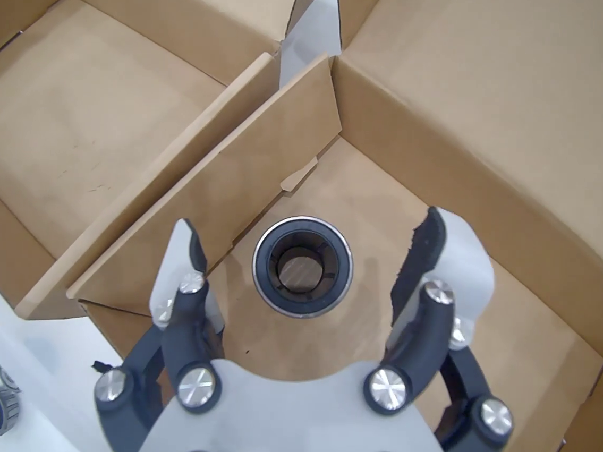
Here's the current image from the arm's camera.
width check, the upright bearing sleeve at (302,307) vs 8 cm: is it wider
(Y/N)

N

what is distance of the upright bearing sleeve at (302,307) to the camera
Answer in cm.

11.9 cm

